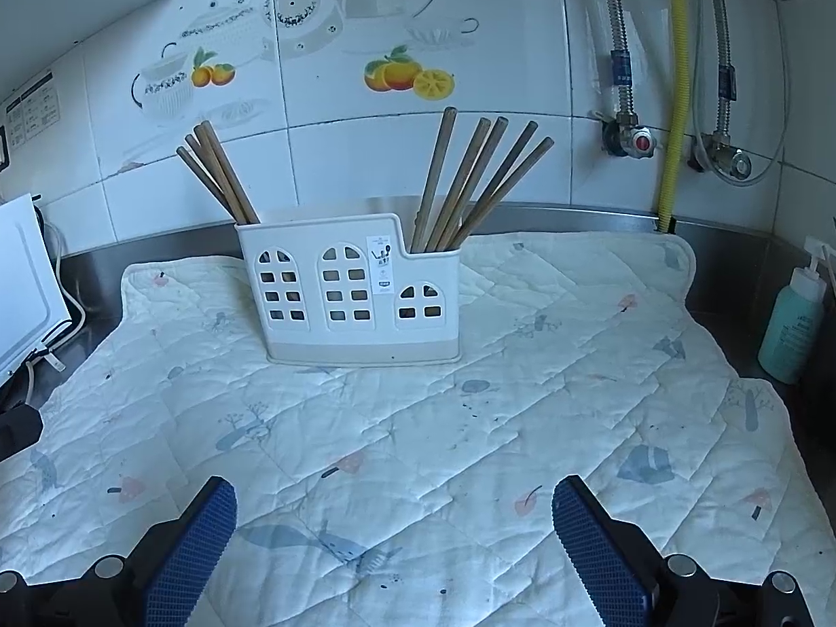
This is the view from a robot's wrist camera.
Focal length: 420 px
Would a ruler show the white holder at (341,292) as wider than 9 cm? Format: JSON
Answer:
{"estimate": true}
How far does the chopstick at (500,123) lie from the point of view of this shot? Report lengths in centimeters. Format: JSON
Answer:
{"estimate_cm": 22.5}
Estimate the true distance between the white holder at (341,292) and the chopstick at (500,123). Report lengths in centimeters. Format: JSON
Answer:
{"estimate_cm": 19.1}
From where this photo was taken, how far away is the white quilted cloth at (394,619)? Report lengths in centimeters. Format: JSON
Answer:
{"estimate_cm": 19.0}
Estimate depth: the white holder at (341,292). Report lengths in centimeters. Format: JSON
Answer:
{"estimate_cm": 35.3}
